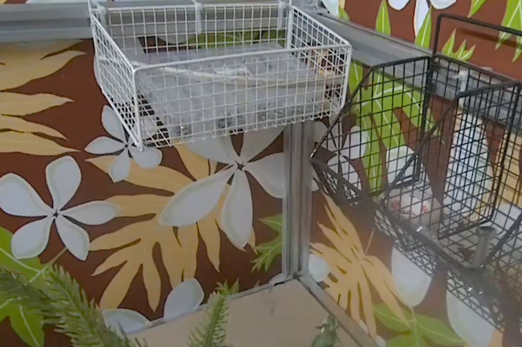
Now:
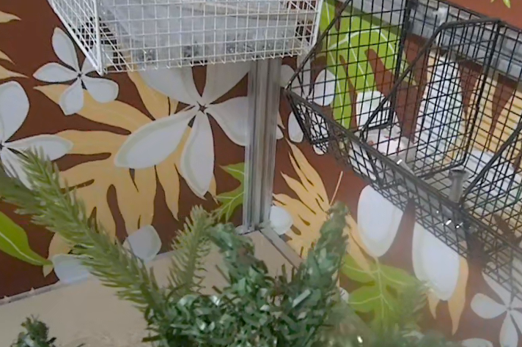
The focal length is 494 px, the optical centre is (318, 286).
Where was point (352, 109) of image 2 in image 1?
[382, 168]
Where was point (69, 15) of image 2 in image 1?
[114, 95]
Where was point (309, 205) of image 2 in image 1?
[344, 254]
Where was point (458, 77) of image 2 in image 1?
[484, 138]
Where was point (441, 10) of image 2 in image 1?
[462, 73]
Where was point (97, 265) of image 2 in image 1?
out of view
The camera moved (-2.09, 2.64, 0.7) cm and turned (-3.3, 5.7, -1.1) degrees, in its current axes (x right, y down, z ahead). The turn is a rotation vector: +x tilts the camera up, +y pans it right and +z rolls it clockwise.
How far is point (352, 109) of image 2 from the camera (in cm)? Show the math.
In image 1: (382, 168)
Lens distortion: small, but non-square pixels can throw off triangulation
Estimated depth: about 64.5 cm
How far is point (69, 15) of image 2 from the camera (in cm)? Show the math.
In image 1: (114, 95)
Lens distortion: small, but non-square pixels can throw off triangulation
Estimated depth: about 51.2 cm
